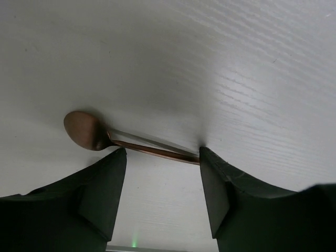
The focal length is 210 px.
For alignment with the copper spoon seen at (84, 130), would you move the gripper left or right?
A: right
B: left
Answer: B
